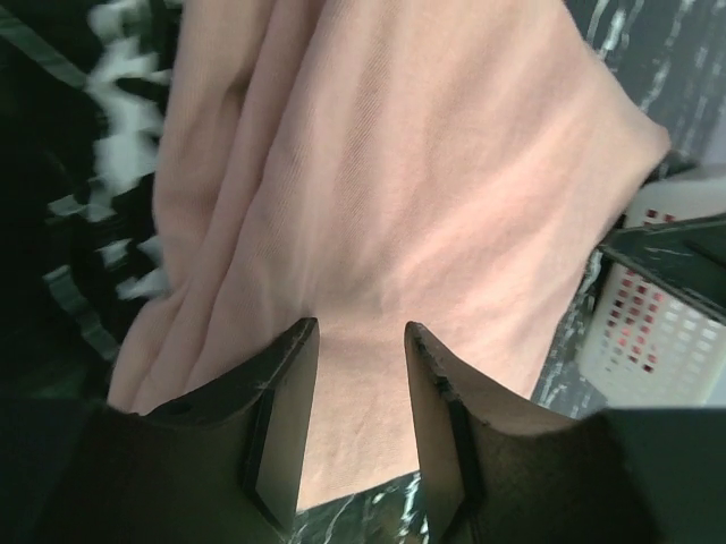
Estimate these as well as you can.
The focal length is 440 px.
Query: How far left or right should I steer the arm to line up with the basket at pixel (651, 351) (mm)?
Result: right 240 mm
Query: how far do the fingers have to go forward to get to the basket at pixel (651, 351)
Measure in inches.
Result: 4.2 in
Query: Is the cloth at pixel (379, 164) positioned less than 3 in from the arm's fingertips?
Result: yep
